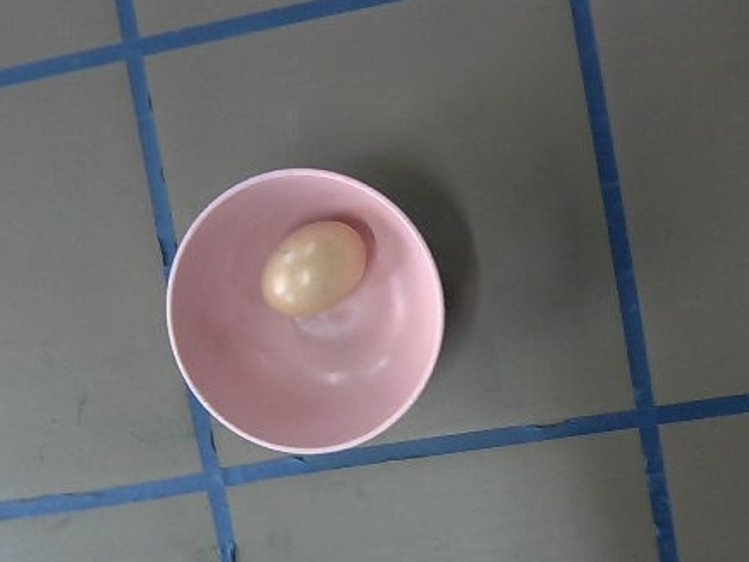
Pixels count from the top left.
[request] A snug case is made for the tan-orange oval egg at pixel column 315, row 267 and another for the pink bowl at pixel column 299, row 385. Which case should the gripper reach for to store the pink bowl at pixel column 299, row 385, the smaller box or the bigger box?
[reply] The bigger box.
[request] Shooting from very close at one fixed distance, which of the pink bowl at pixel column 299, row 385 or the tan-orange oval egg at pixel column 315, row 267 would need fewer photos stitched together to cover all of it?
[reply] The tan-orange oval egg.
